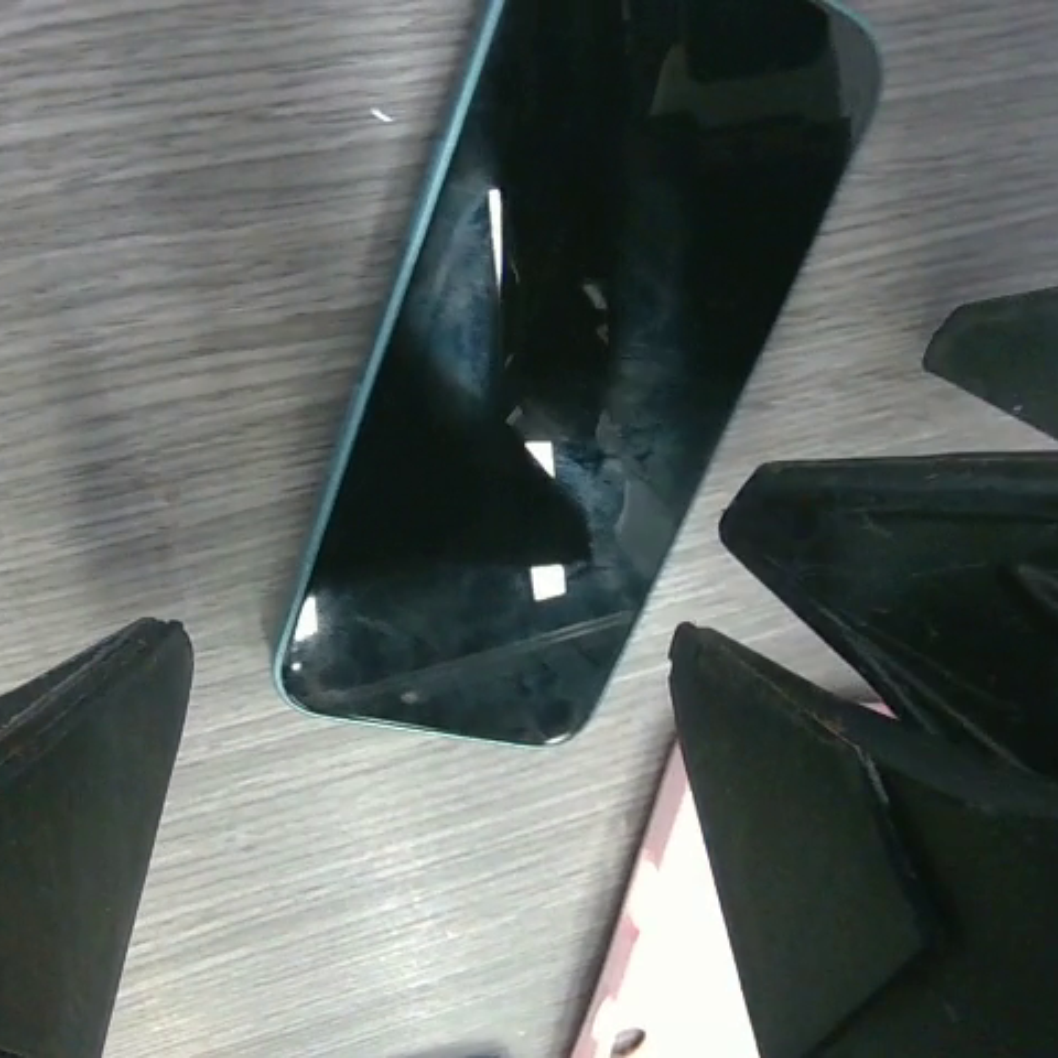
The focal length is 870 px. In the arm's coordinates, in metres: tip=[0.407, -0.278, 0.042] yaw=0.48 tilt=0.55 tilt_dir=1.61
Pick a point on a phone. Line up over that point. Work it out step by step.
Phone: at (644, 155)
Spot straight below the gripper: (405, 595)
Offset right in the picture: about 0.042 m
Offset up in the picture: about 0.078 m
Picture right, in the arm's axes = (cos(yaw), sin(yaw)) = (cos(0.48), sin(0.48)) = (0.887, 0.462)
Picture up, in the arm's axes = (-sin(yaw), cos(yaw)) = (-0.462, 0.887)
Move = offset right * picture right + offset up * picture up = 0.042 * (0.887, 0.462) + 0.078 * (-0.462, 0.887) = (0.001, 0.089) m
Target = tip + move = (0.407, -0.278) + (0.001, 0.089) = (0.408, -0.189) m
Length of the move = sqrt(0.001^2 + 0.089^2) = 0.089 m
Lined up before the move (within 0.02 m)? 0.089 >= 0.02, so no
